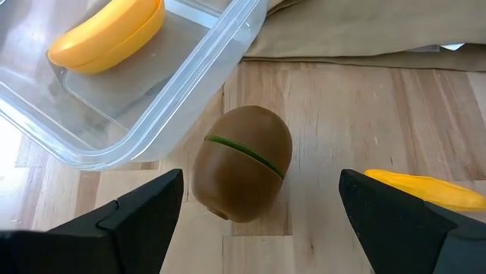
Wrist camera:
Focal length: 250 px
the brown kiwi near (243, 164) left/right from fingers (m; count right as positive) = -0.011
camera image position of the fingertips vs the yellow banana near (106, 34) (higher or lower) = lower
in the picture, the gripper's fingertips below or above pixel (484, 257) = above
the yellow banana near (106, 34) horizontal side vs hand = left
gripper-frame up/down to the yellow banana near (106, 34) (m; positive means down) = -0.066
